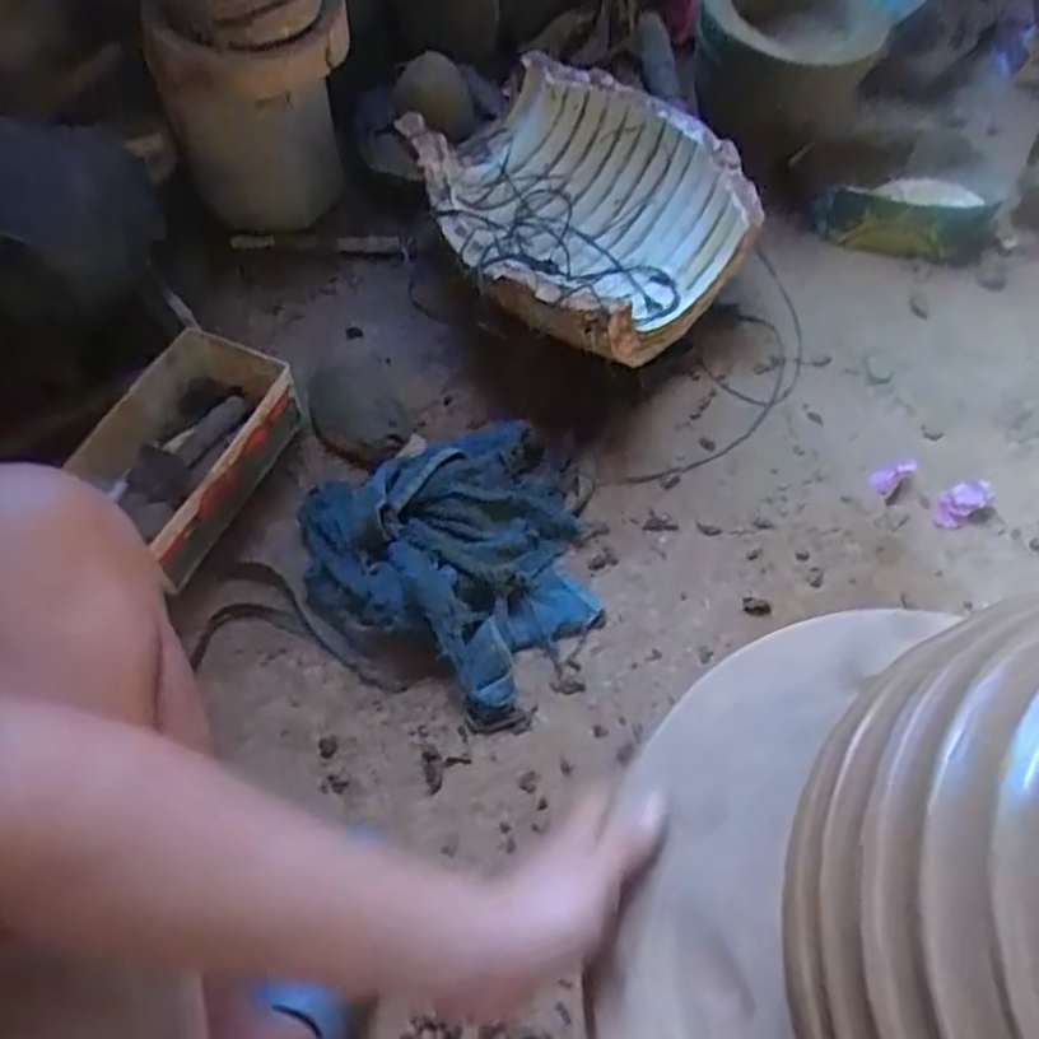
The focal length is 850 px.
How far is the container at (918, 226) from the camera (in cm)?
105.2
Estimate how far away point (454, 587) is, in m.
0.768
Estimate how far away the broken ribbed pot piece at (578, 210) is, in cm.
94.8
